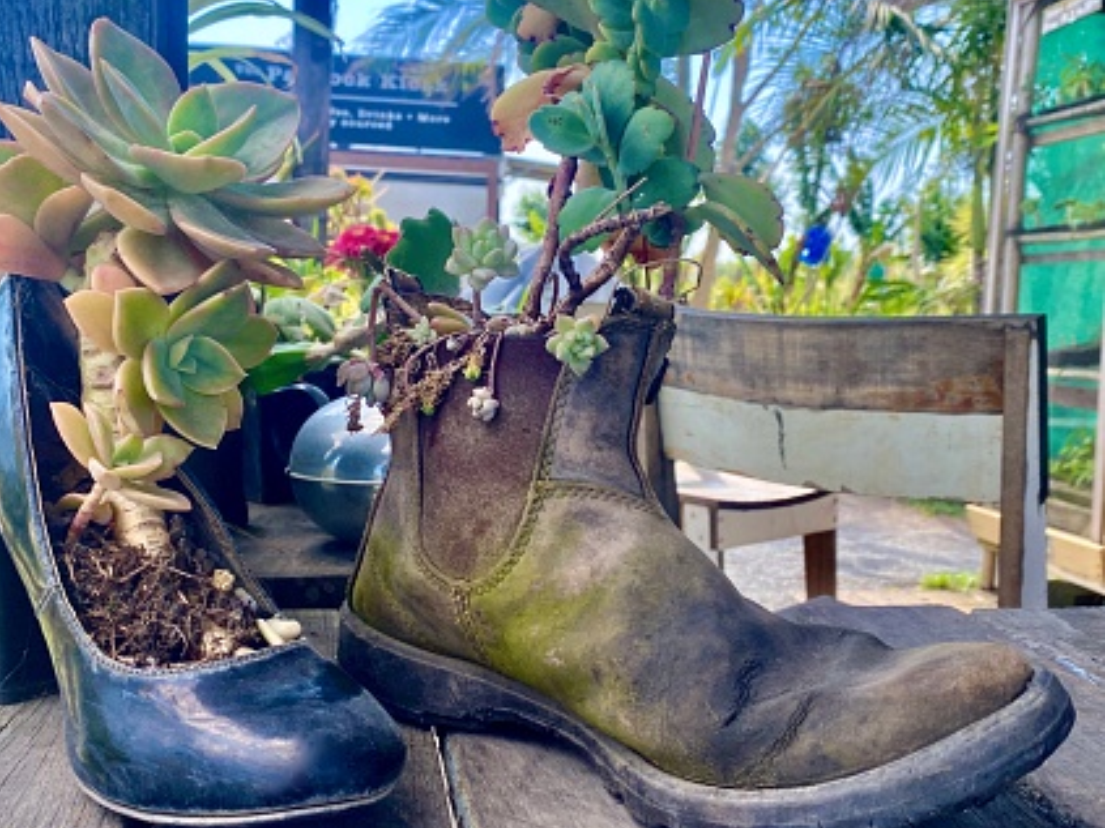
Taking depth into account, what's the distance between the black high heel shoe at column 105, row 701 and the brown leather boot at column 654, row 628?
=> 21.6 centimeters
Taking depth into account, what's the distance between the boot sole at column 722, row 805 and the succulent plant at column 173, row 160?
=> 32.5 centimeters
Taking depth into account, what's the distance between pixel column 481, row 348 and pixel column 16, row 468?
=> 20.1 centimeters
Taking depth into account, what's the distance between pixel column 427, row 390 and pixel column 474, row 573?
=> 8.4 centimeters
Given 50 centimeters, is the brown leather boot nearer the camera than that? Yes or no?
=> no
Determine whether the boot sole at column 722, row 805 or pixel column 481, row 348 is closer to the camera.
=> the boot sole at column 722, row 805
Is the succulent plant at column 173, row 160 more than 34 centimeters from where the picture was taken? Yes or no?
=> yes
